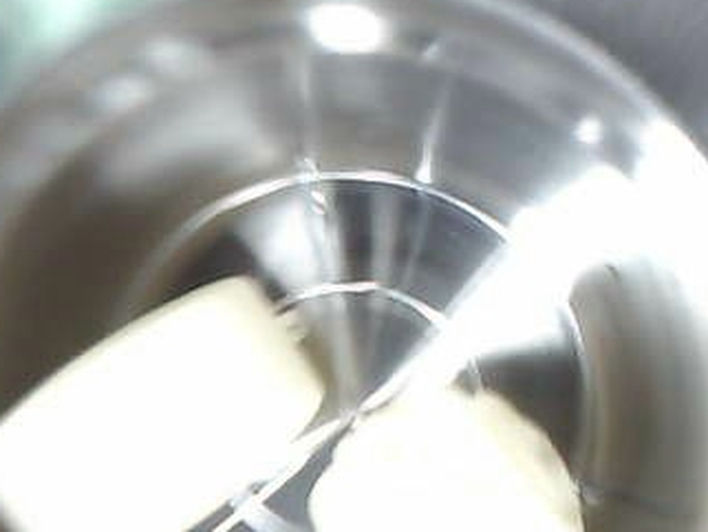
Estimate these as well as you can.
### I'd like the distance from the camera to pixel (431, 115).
It's 7.5 inches away.

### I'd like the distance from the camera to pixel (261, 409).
It's 7.0 inches away.

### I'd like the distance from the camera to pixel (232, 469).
It's 7.0 inches away.

